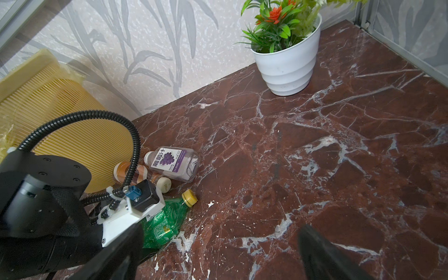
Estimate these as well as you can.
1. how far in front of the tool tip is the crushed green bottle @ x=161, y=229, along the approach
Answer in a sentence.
Along the gripper's pointing direction, the crushed green bottle @ x=161, y=229 lies ahead of the fingertips by 136 millimeters.
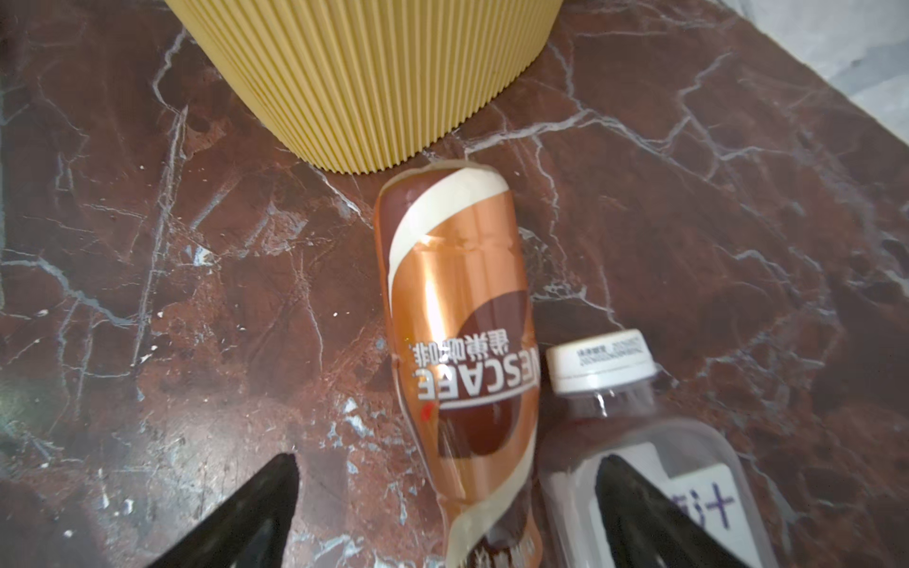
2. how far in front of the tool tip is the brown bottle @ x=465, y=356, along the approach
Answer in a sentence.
Along the gripper's pointing direction, the brown bottle @ x=465, y=356 lies ahead of the fingertips by 21 millimeters.
